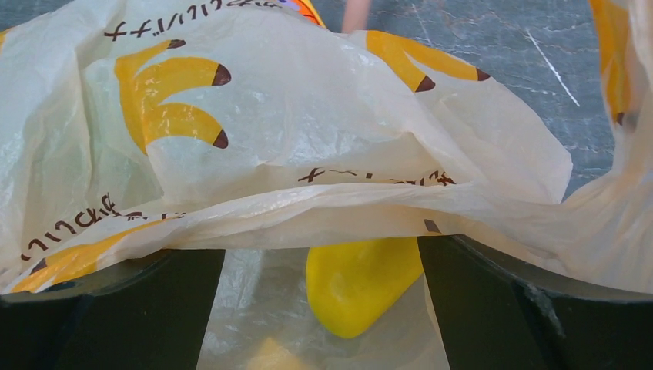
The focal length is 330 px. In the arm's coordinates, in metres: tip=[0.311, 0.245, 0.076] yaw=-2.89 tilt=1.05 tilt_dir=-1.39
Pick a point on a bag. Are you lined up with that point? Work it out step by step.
Bag: pixel (293, 130)
Going straight down, the gripper lands at: (322, 224)
Offset right in the image ≈ -0.014 m
Offset up in the image ≈ 0.031 m
Image right, in the arm's axes = (cos(yaw), sin(yaw)) = (cos(-2.89), sin(-2.89)) = (-0.969, -0.249)
Image up, in the arm's axes = (-sin(yaw), cos(yaw)) = (0.249, -0.969)
Move = offset right · image right + offset up · image up = -0.014 · (-0.969, -0.249) + 0.031 · (0.249, -0.969) = (0.021, -0.027) m
Goal = tip + move = (0.311, 0.245) + (0.021, -0.027) = (0.332, 0.218) m
Length of the move = √(0.021² + (-0.027)²) = 0.034 m
Lined up (within 0.02 m)? 0.034 ≥ 0.02, so no
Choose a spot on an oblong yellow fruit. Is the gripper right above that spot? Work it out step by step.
Oblong yellow fruit: pixel (363, 284)
Going straight down, the gripper lands at: (322, 224)
Offset right in the image ≈ 0.021 m
Offset up in the image ≈ -0.028 m
Image right, in the arm's axes = (cos(yaw), sin(yaw)) = (cos(-2.89), sin(-2.89)) = (-0.969, -0.249)
Image up, in the arm's axes = (-sin(yaw), cos(yaw)) = (0.249, -0.969)
Move = offset right · image right + offset up · image up = 0.021 · (-0.969, -0.249) + (-0.028) · (0.249, -0.969) = (-0.027, 0.022) m
Goal = tip + move = (0.311, 0.245) + (-0.027, 0.022) = (0.284, 0.267) m
Length of the move = √((-0.027)² + 0.022²) = 0.035 m
Lined up (within 0.02 m)? 0.035 ≥ 0.02, so no
